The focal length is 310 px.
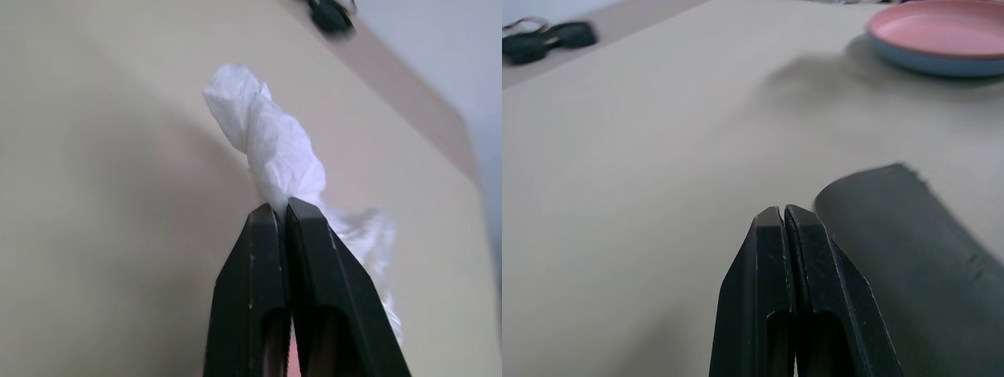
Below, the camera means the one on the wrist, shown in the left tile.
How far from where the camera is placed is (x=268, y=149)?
0.098 m

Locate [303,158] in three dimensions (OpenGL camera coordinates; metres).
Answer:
(0.018, 0.009, -0.101)

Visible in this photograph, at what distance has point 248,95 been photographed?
0.113 m

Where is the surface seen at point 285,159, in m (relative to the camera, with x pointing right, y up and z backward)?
(0.012, 0.009, -0.097)

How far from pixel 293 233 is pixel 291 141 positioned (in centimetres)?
3.8

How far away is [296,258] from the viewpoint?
0.228ft

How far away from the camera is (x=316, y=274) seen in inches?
2.41

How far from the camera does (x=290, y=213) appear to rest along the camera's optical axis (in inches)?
3.18

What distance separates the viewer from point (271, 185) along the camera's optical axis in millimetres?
89

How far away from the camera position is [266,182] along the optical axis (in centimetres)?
9.1

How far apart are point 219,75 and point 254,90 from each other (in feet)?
0.049

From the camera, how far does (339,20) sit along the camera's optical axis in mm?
456

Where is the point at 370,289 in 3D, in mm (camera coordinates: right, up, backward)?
(25, -20, -62)

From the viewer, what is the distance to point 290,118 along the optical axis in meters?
0.108

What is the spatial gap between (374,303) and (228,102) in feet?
0.262

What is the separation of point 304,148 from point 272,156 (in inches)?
0.55
